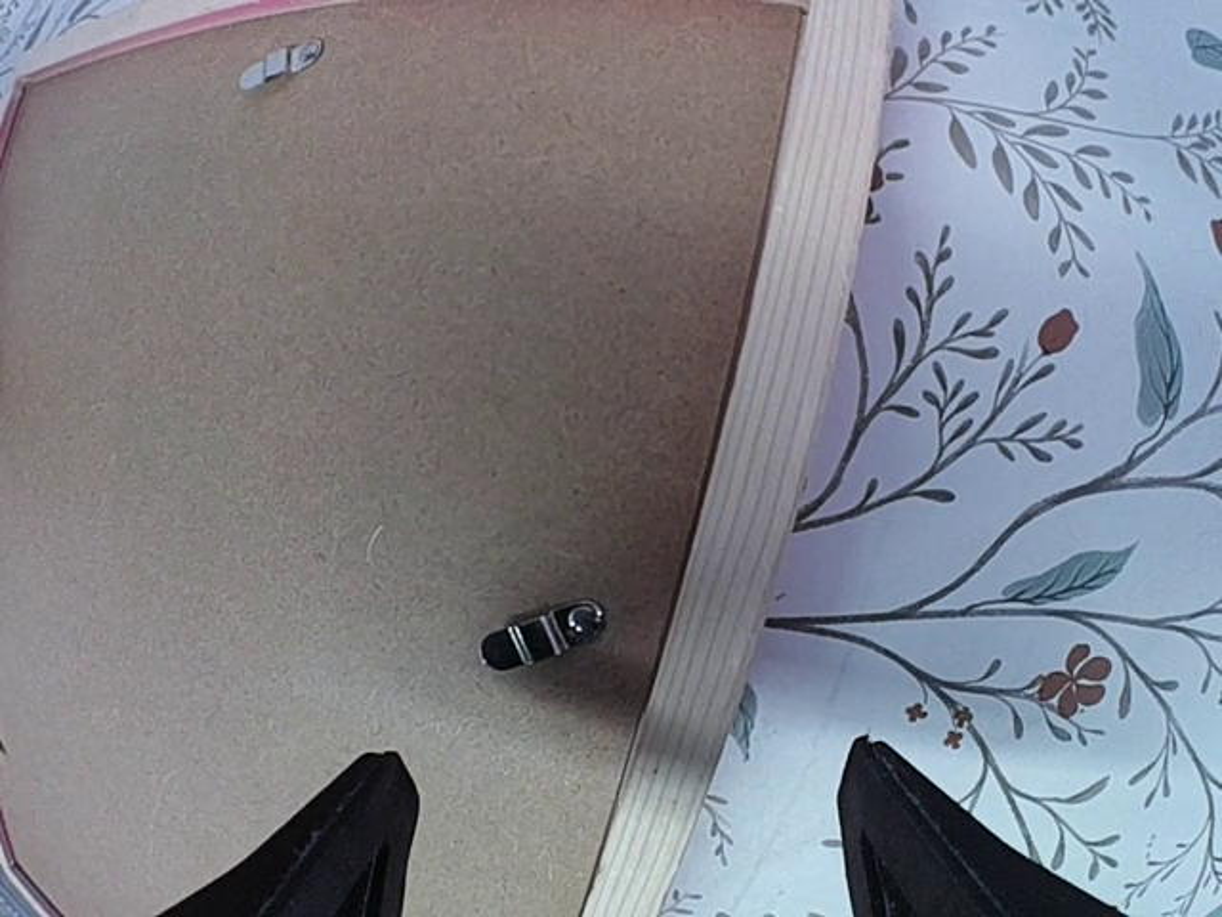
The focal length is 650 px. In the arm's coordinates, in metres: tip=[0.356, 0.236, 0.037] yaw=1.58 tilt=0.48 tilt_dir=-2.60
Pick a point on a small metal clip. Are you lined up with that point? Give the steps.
Small metal clip: at (569, 625)
Where the gripper would land: (645, 746)
Error right in the image: about -0.015 m
Error up in the image: about 0.020 m
Image right, in the arm's axes = (cos(yaw), sin(yaw)) = (cos(1.58), sin(1.58)) = (-0.009, 1.000)
Image up, in the arm's axes = (-sin(yaw), cos(yaw)) = (-1.000, -0.009)
Move = error right * image right + error up * image up = -0.015 * (-0.009, 1.000) + 0.020 * (-1.000, -0.009) = (-0.020, -0.015) m
Goal = tip + move = (0.356, 0.236) + (-0.020, -0.015) = (0.336, 0.221) m
Distance to move = sqrt((-0.020)^2 + (-0.015)^2) = 0.025 m
Lined up (within 0.02 m)? 0.025 >= 0.02, so no
